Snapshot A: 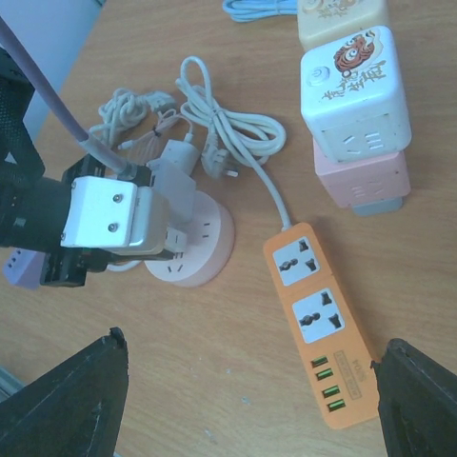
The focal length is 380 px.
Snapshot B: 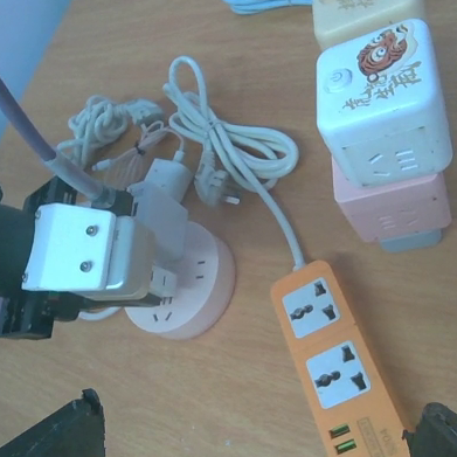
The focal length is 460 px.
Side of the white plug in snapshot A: right.
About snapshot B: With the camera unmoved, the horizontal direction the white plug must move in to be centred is left.
